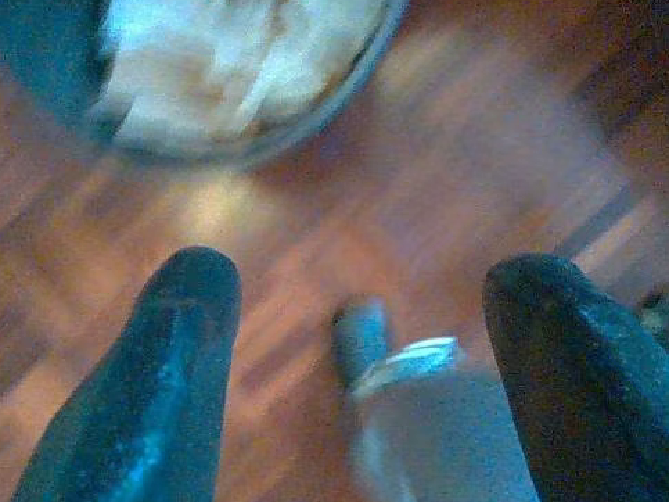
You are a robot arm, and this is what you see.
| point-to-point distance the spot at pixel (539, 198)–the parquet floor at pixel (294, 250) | 280 millimetres. |
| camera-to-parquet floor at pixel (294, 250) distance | 618 millimetres. |
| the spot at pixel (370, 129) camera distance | 614 millimetres. |
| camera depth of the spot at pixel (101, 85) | 434 millimetres. |
